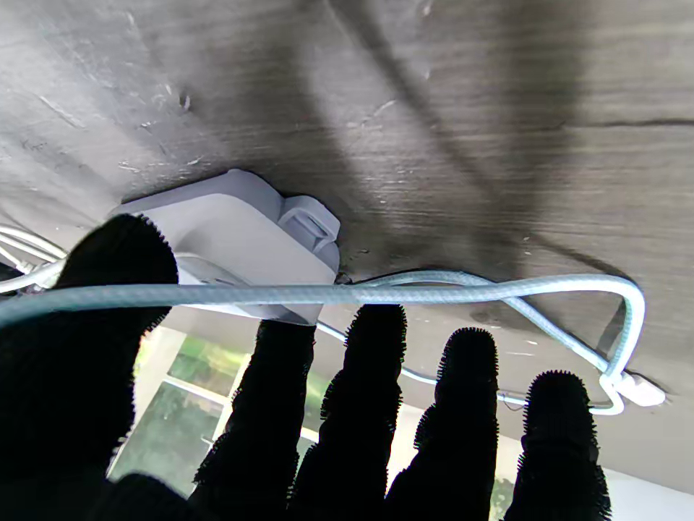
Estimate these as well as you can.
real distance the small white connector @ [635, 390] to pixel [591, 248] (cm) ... 11.1
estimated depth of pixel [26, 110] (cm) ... 11.5
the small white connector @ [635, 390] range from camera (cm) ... 16.2
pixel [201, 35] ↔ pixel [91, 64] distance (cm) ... 3.6
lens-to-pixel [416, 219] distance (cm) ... 10.1
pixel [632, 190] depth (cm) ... 7.0
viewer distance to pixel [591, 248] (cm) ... 8.9
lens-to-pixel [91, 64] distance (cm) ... 8.5
